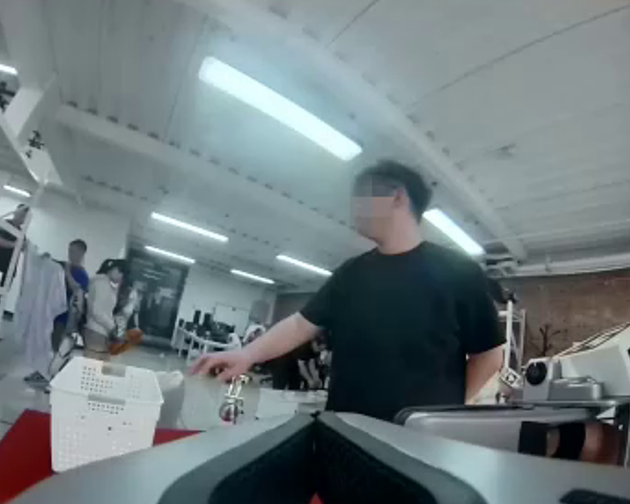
**Question:** Tell me the distance from the camera to the basket near 105,412.
A. 0.18 meters B. 0.30 meters C. 0.11 meters D. 0.48 meters
**Answer:** D

**Question:** In terms of depth, which comes first from the camera: the spot at 139,186 or the spot at 104,438?
A. the spot at 104,438 B. the spot at 139,186
**Answer:** A

**Question:** Is the separation between the spot at 128,177 and the camera under 8.2 meters?
A. Yes B. No
**Answer:** A

**Question:** Depth-wise, the spot at 170,241 or the spot at 411,50: which comes first?
A. the spot at 170,241 B. the spot at 411,50
**Answer:** B

**Question:** Which one is closer to the lens, the spot at 476,34 or the spot at 59,247, in this image?
A. the spot at 476,34 B. the spot at 59,247
**Answer:** A

**Question:** Estimate the true distance between the basket near 105,412 and the spot at 170,241.
A. 5.57 meters B. 18.93 meters C. 10.27 meters D. 34.90 meters
**Answer:** A

